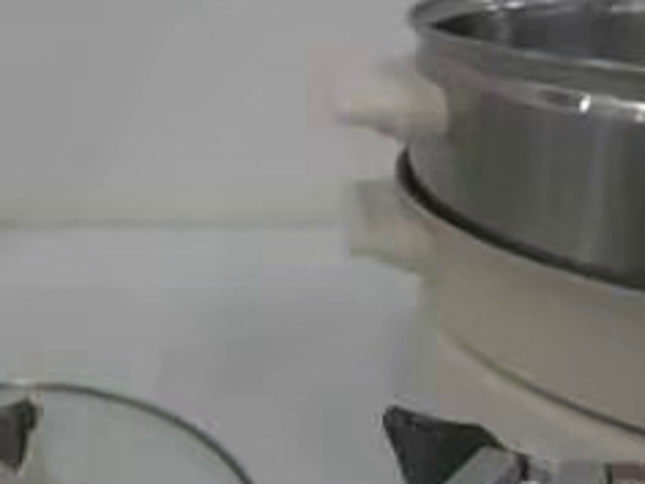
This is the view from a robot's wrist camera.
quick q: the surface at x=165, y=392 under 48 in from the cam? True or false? true
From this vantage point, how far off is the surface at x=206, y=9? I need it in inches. 27.6
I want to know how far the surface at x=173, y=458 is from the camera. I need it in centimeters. 46.8
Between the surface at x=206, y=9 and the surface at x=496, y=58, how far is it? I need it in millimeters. 420
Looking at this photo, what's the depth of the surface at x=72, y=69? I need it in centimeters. 70.6
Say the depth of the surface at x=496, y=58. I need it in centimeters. 32.9
